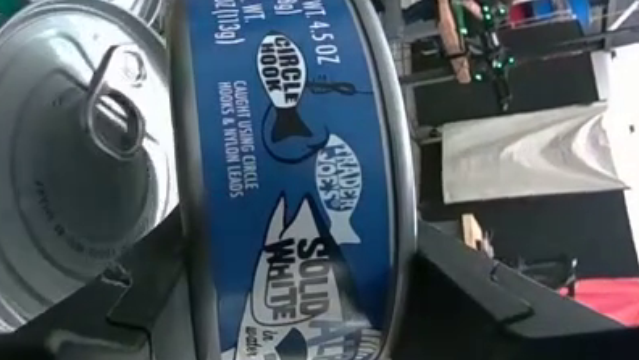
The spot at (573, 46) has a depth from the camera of 4.21 m.
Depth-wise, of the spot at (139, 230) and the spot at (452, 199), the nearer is the spot at (139, 230).
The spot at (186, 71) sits 0.08 m from the camera.
